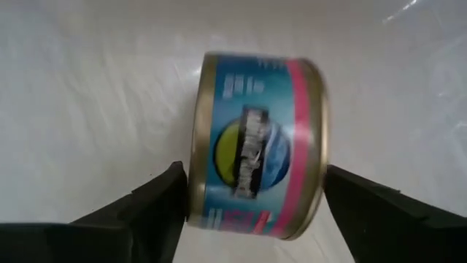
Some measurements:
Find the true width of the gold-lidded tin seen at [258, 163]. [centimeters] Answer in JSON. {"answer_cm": 4.9}
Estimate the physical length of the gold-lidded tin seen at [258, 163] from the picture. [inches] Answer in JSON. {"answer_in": 2.8}
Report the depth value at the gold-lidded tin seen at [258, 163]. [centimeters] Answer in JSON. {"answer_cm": 8.3}
